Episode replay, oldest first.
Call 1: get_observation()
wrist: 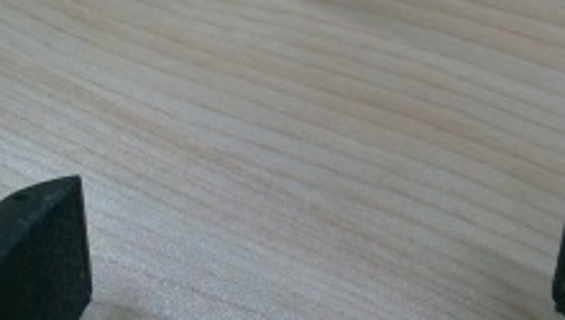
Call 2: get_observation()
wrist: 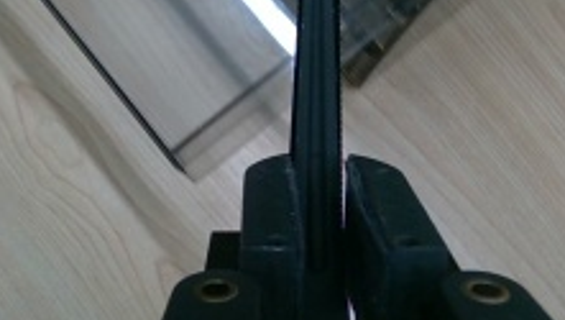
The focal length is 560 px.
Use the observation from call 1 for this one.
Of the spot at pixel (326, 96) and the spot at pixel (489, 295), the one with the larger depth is the spot at pixel (326, 96).
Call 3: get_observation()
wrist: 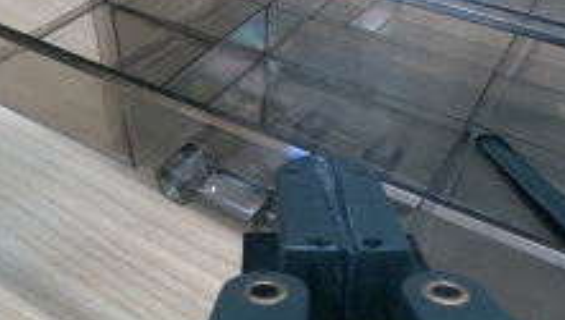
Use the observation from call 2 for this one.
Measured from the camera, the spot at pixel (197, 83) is 9.7 inches away.
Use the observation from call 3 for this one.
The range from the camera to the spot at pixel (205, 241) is 8.5 inches.
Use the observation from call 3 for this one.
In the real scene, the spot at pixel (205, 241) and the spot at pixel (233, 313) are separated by 6.0 inches, point to point.
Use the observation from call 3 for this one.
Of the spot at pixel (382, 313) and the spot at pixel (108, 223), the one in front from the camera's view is the spot at pixel (382, 313).
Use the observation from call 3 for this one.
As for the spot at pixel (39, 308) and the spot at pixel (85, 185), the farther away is the spot at pixel (85, 185).
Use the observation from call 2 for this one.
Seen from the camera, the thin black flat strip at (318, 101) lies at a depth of 3.8 inches.
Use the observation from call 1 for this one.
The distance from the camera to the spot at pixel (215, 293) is 4.2 inches.
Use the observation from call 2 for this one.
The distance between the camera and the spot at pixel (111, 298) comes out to 8.8 inches.
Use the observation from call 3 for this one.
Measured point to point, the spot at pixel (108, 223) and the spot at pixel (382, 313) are 6.5 inches apart.
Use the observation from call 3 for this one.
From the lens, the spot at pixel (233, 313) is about 2.6 inches away.
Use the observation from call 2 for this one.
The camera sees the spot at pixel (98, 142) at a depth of 9.3 inches.
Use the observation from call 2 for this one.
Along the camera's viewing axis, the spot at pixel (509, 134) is 10.2 inches out.
